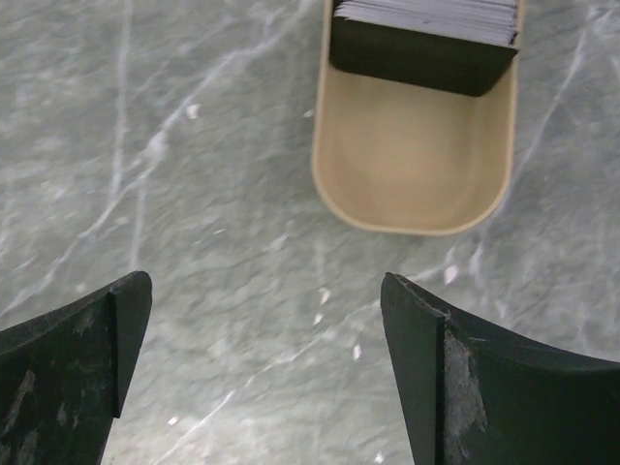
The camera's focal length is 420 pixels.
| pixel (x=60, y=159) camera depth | 276 millimeters |
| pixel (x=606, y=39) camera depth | 262 millimeters |
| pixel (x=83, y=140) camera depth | 276 millimeters |
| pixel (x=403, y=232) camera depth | 244 millimeters |
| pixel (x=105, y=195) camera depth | 275 millimeters |
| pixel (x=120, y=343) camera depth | 117 millimeters |
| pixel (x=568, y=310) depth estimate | 261 millimeters |
